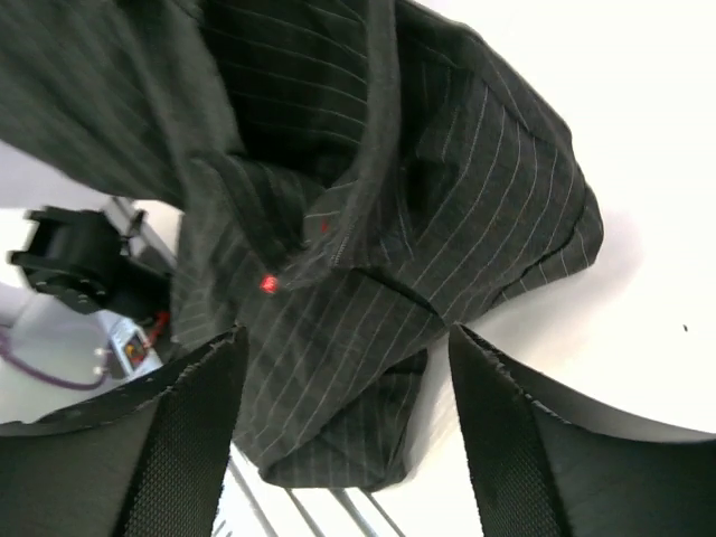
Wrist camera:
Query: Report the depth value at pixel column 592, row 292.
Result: Its depth is about 281mm.
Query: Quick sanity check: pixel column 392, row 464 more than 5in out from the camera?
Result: Yep.
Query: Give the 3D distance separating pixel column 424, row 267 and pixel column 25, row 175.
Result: 675mm or so.
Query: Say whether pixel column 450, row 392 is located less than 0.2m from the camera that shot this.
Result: Nope.
